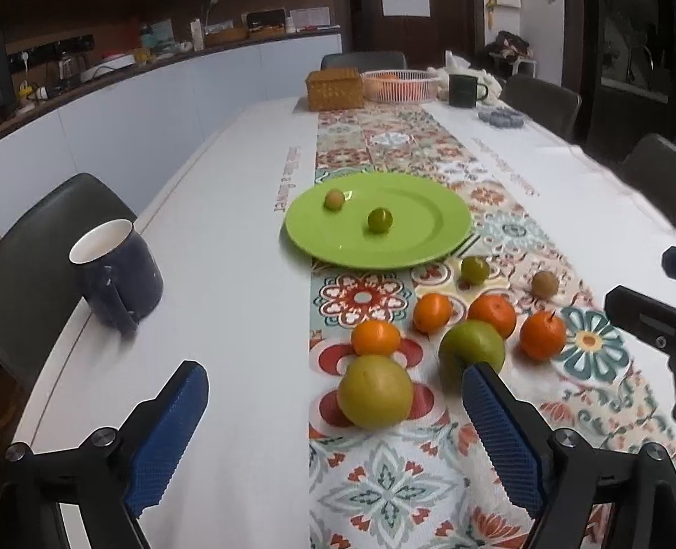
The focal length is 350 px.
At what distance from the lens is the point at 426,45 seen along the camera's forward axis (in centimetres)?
205.5

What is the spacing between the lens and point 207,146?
78.8 cm

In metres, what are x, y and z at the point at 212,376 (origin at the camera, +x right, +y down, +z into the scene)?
(-0.104, 0.085, 0.272)

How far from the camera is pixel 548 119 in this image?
30.09 inches

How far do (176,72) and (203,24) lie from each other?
57.1 centimetres

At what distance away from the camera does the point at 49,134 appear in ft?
2.38

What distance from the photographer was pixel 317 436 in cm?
22.7

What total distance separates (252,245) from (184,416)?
1.114 feet

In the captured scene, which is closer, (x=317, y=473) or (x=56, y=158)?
(x=317, y=473)

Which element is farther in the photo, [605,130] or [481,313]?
[605,130]

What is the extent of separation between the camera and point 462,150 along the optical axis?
619mm

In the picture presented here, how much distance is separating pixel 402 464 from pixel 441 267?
0.691ft

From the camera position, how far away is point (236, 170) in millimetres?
621

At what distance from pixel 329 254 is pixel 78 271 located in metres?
0.26

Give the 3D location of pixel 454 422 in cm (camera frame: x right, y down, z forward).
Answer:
(8.2, 10.4, 22.4)

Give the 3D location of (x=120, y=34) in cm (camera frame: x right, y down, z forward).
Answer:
(-133.9, -147.6, 149.2)

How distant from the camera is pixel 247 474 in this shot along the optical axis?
0.674ft

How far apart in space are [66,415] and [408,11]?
265.4cm

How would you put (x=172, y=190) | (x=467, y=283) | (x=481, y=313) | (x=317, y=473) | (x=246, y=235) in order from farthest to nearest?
1. (x=172, y=190)
2. (x=246, y=235)
3. (x=467, y=283)
4. (x=481, y=313)
5. (x=317, y=473)

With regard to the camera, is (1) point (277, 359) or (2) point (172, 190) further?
(2) point (172, 190)

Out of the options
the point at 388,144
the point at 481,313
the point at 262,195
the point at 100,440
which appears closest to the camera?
the point at 100,440

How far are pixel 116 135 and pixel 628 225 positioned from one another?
152.0cm

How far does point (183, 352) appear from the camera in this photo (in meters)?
0.29
